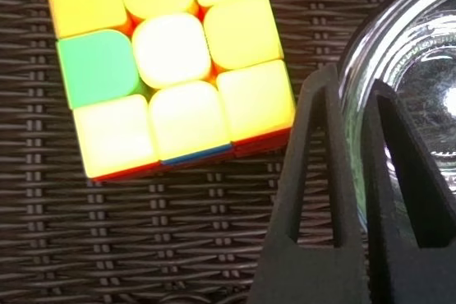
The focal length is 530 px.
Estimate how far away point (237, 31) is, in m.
0.14
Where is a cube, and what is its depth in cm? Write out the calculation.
Pixel: (168, 50)
Edges: (135, 58), (205, 41)
Span in the image = √((205 - 135)² + (58 - 41)²) = 72 px
True span ≈ 1.8 cm
Depth = focal length × true span / span in the image = 530 × 1.8 / 72 = 13.2 cm
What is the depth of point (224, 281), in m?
0.19
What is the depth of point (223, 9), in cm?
14.0
